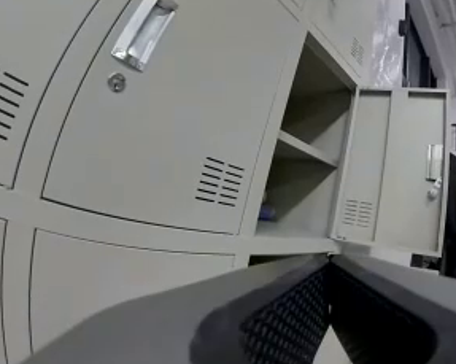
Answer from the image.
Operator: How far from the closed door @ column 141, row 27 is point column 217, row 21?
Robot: About 11 centimeters
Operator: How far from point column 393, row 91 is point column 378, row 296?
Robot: About 62 centimeters
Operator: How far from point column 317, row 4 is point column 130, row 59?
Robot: About 43 centimeters
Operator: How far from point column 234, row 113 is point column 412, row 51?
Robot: About 484 centimeters
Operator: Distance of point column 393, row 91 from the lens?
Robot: About 49 centimeters
